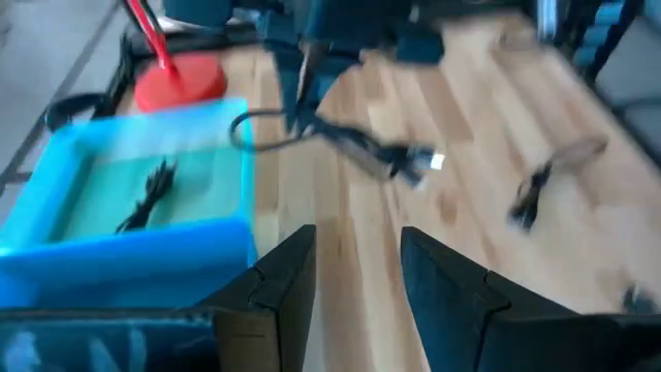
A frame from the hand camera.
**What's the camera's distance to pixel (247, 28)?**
roughly 25.9 inches

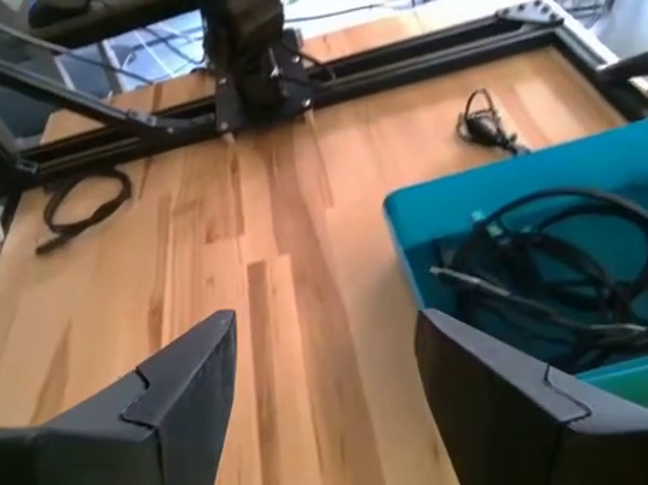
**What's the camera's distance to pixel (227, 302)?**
roughly 17.5 inches

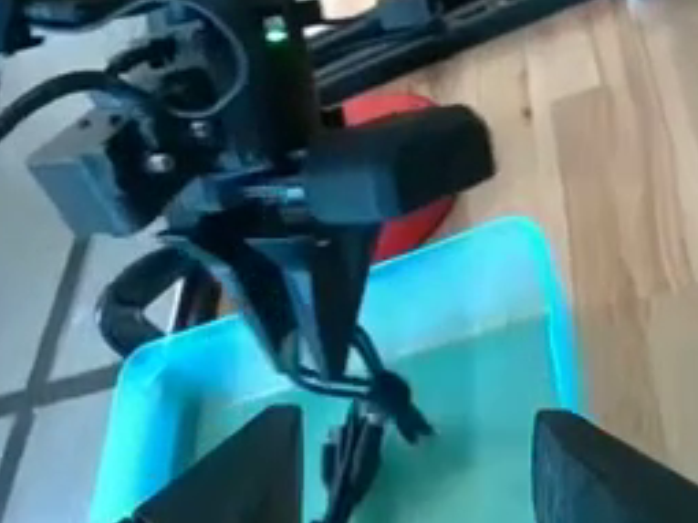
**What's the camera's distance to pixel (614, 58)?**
roughly 22.4 inches

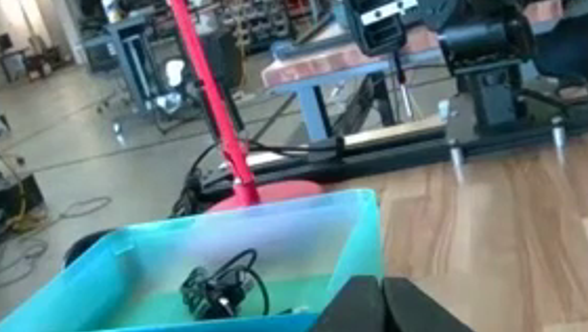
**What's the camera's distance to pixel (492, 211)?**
roughly 23.6 inches

